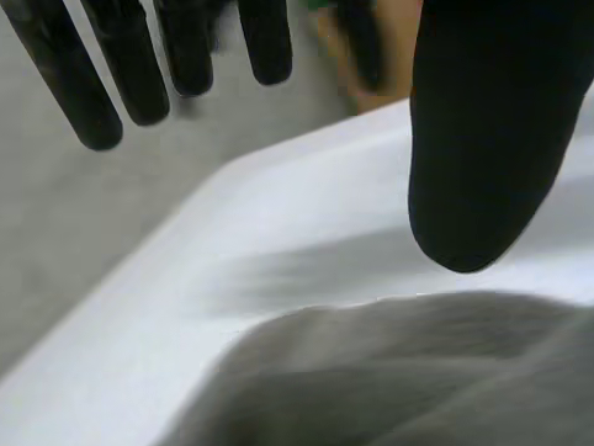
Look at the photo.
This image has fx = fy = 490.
Estimate depth: the surface at column 572, row 254.
Options: 15.0 centimeters | 111.3 centimeters | 29.3 centimeters | 57.1 centimeters
29.3 centimeters
Need depth of the surface at column 152, row 288 from the camera.
Options: 40.2 centimeters | 82.3 centimeters | 28.1 centimeters | 57.5 centimeters
57.5 centimeters
Which is nearer to us in this shot, the surface at column 146, row 265 or the surface at column 365, row 173?
Options: the surface at column 365, row 173 | the surface at column 146, row 265
the surface at column 365, row 173
How far into the scene is the surface at column 54, row 418, counting from the camera?
Options: 81.5 centimeters | 43.4 centimeters | 23.1 centimeters
43.4 centimeters
Give an estimate of the distance between the surface at column 152, row 288 and the surface at column 105, row 377.
Options: 31.0 centimeters | 14.2 centimeters
14.2 centimeters
So how far away from us is the surface at column 105, row 377 in this picture?
Options: 386.0 centimeters | 188.6 centimeters | 92.1 centimeters | 45.0 centimeters
45.0 centimeters
